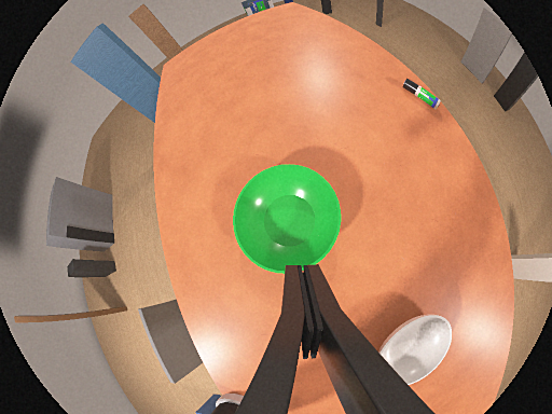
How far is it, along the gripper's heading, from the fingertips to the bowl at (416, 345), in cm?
Around 3.3 cm
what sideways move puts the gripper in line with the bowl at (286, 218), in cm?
Left 0.2 cm
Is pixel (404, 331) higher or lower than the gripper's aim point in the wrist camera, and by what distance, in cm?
Down 13.9 cm
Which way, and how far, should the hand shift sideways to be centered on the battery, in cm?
Right 22.7 cm
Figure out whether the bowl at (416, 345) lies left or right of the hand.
Right
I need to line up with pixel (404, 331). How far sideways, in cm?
Right 15.2 cm
